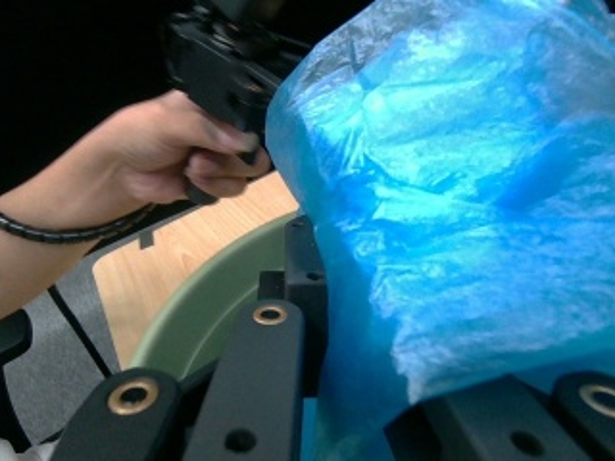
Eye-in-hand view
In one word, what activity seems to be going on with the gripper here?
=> Bagging
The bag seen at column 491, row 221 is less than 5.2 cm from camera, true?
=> nope
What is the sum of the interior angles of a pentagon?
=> The interior angles of a pentagon add up to 540 degrees.
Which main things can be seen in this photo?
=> Blue plastic bag, green round container, wooden surface, black gripper parts, a hand, a black bracelet
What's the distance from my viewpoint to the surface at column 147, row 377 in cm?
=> The surface at column 147, row 377 sits 6.1 cm from the camera.
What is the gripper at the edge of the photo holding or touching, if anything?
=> A blue plastic bag
